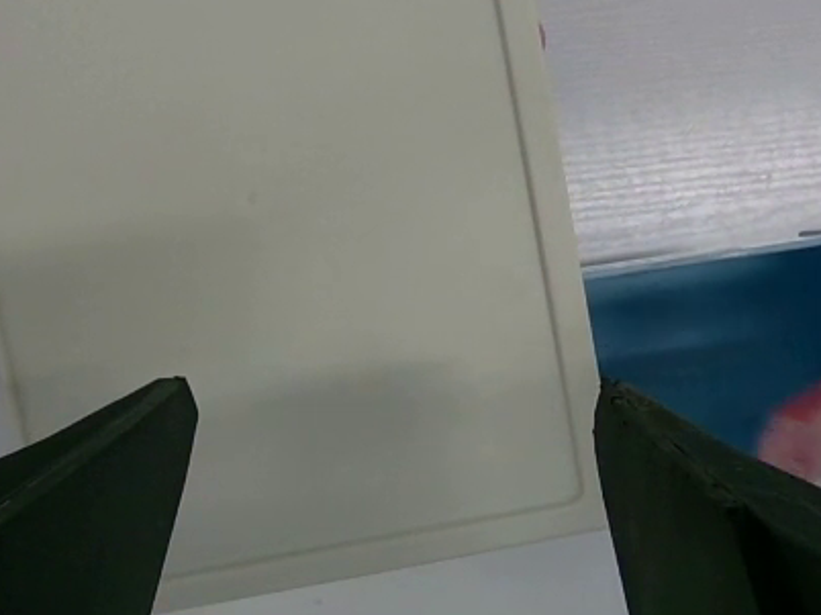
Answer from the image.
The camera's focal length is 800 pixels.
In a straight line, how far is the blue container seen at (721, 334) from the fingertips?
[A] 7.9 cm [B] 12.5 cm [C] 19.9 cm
[C]
